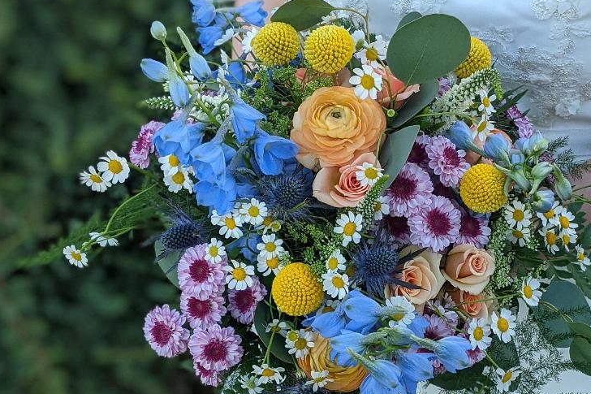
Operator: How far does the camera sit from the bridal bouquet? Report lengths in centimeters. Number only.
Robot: 76.0
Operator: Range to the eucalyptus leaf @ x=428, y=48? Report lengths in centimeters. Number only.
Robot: 76.9
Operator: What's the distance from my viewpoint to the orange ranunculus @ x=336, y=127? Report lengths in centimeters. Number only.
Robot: 74.2
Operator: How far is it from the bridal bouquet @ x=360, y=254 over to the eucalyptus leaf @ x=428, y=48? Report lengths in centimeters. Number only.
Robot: 13.1
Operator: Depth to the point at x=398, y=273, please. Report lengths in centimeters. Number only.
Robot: 76.5
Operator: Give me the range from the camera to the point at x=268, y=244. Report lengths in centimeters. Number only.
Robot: 76.1
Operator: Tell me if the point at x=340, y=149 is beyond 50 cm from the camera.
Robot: yep
